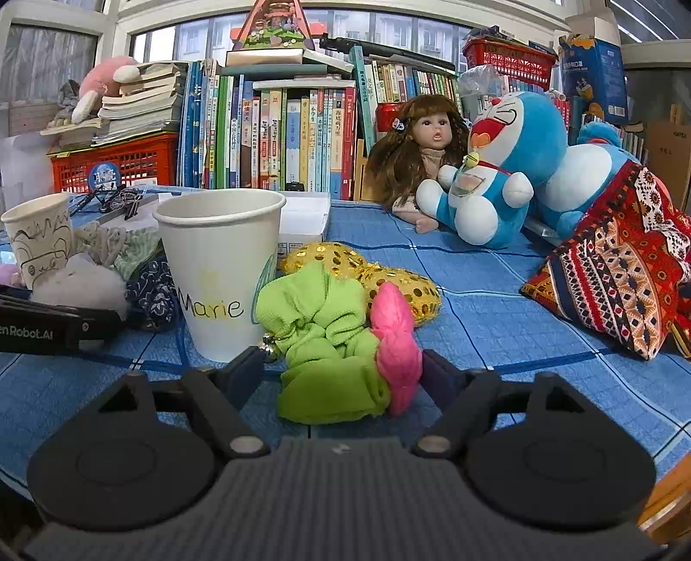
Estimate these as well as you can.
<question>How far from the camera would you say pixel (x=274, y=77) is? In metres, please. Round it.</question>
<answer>Looks like 0.53m.</answer>
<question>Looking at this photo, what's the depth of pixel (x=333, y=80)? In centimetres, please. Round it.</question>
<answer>Approximately 53cm.</answer>
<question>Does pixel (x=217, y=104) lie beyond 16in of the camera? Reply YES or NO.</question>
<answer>YES.</answer>
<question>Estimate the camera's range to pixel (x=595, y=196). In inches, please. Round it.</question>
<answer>About 11in from the camera.</answer>
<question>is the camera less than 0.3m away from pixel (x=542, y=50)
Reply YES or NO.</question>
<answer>NO.</answer>
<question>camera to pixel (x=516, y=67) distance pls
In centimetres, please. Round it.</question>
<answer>Roughly 52cm.</answer>
